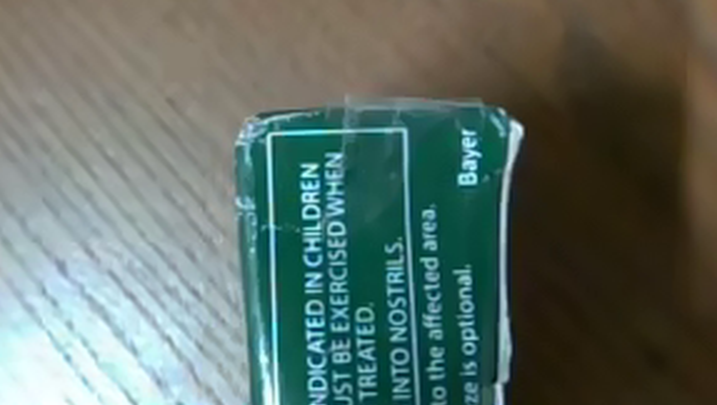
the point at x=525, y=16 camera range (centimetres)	13.7
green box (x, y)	x=380, y=313
